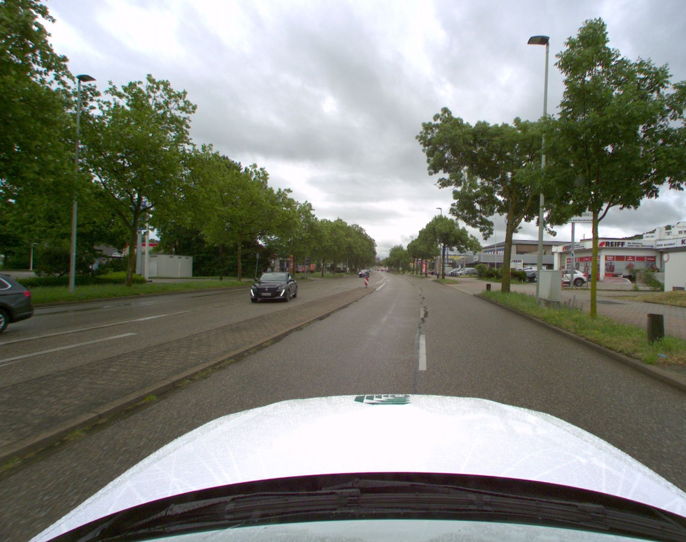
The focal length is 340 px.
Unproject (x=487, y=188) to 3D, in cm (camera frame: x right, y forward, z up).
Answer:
(819, 1828, 458)

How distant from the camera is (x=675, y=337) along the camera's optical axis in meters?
5.75

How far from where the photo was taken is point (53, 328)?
9.35 metres

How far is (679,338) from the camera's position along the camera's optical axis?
18.8 ft

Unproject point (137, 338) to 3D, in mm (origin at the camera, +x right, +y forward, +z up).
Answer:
(-4396, 7891, -1444)

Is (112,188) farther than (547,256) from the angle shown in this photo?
No

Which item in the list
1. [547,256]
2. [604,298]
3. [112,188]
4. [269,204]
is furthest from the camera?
[547,256]

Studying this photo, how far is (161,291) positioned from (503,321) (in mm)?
19698

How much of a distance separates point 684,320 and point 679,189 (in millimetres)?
3930

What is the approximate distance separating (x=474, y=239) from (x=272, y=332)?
123 feet

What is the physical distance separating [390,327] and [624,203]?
6731 millimetres

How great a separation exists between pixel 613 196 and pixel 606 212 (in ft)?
2.62

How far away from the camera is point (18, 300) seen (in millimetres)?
9023

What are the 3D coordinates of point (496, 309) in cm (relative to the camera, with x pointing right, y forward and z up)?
(587, 1237, -146)

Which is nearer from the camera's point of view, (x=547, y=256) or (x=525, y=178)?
(x=525, y=178)

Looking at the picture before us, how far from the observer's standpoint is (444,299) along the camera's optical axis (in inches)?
652

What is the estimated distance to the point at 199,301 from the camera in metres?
16.7

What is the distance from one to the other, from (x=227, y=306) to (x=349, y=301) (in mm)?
5111

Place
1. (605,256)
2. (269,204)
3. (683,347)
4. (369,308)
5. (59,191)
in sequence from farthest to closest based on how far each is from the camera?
(605,256)
(269,204)
(59,191)
(369,308)
(683,347)

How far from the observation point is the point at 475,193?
706 inches

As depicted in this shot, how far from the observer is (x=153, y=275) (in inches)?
1568

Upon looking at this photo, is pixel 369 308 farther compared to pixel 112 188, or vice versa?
pixel 112 188

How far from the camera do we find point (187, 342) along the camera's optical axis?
682 centimetres
